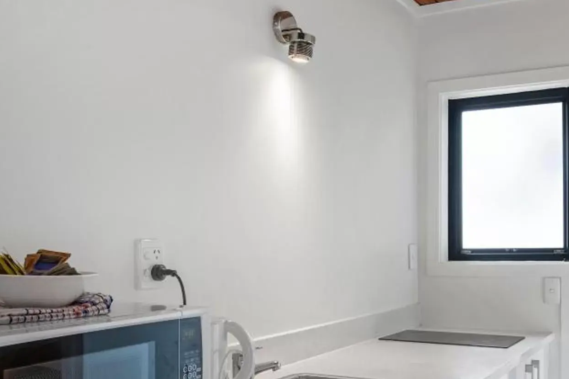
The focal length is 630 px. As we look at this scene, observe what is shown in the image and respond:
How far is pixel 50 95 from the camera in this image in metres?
1.40

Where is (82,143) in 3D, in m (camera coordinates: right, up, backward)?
(-0.42, 0.09, -1.45)

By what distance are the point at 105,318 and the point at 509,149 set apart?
231cm

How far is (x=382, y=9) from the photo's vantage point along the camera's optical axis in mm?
2791

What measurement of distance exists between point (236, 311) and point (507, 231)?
1614mm

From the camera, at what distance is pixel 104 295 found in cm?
123

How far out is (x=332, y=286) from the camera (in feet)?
7.50

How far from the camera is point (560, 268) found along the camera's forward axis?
259cm

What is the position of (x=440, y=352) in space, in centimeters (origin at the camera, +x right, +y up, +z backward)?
(56, -58, -216)

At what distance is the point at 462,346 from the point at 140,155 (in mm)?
1391

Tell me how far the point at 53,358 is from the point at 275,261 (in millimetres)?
1066

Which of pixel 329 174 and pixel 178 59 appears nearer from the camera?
pixel 178 59

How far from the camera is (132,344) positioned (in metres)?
1.10

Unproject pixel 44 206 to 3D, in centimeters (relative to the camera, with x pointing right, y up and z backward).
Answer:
(-47, -4, -136)

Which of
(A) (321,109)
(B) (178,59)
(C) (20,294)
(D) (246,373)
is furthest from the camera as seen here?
(A) (321,109)

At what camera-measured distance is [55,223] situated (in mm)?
1375

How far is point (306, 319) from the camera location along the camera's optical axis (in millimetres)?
2118

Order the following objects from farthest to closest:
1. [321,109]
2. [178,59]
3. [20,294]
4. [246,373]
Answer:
1. [321,109]
2. [178,59]
3. [246,373]
4. [20,294]

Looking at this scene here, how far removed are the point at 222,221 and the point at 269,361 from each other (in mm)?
433

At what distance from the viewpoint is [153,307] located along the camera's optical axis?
124 cm

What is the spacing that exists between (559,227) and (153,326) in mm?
2181

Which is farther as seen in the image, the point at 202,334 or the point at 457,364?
the point at 457,364
